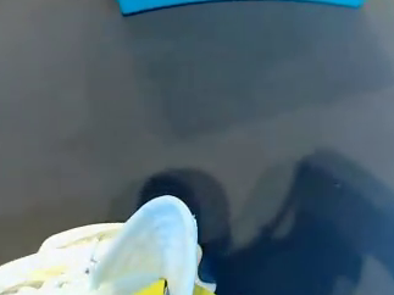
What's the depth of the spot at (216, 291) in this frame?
17.4 cm
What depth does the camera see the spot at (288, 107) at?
23.0 cm
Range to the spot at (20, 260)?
13.5 cm
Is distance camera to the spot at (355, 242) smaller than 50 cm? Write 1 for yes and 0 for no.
1
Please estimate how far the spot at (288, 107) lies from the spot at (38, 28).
26.3 cm
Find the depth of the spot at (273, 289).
18.2 cm
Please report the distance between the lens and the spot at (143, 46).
22.2 cm
